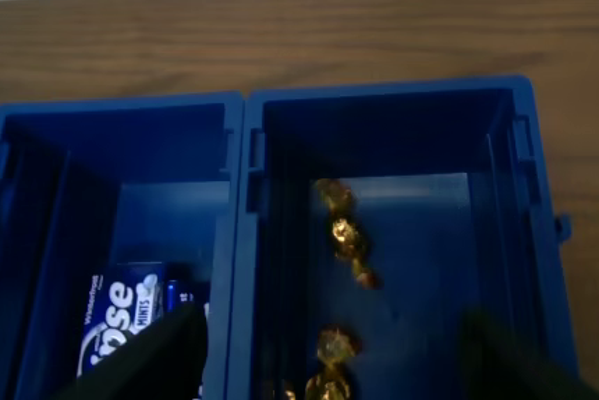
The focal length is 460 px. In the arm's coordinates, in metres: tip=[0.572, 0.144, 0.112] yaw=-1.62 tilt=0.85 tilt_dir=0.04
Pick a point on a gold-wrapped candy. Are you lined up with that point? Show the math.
Gold-wrapped candy: at (329, 390)
Where the gripper would land if lowered vertically: (364, 321)
Offset right in the picture ≈ -0.015 m
Offset up in the picture ≈ -0.028 m
Picture right, in the arm's axes = (cos(yaw), sin(yaw)) = (cos(-1.62), sin(-1.62)) = (-0.049, -0.999)
Picture up, in the arm's axes = (-sin(yaw), cos(yaw)) = (0.999, -0.049)
Move = offset right * picture right + offset up * picture up = -0.015 * (-0.049, -0.999) + (-0.028) * (0.999, -0.049) = (-0.027, 0.016) m
New position = tip + move = (0.572, 0.144) + (-0.027, 0.016) = (0.545, 0.160) m
Distance to move = sqrt((-0.027)^2 + 0.016^2) = 0.031 m
Lined up (within 0.02 m)? 0.031 >= 0.02, so no
